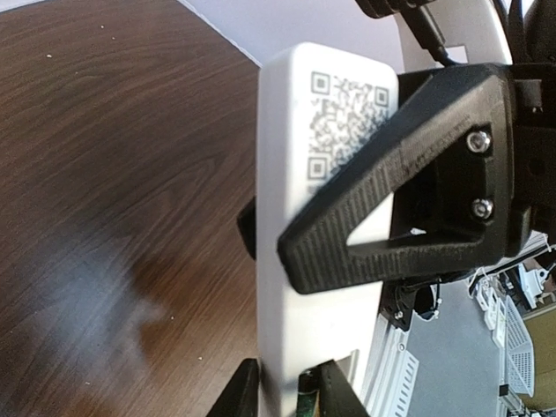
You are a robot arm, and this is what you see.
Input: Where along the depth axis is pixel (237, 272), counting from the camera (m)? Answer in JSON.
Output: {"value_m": 0.290}
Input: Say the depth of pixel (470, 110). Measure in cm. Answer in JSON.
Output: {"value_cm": 6.3}
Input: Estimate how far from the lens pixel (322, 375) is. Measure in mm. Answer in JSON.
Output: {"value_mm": 77}
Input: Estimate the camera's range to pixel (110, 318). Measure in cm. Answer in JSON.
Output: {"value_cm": 20.2}
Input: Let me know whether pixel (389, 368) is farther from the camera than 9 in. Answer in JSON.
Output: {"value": true}
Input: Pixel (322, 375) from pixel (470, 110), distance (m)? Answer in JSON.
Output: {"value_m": 0.085}
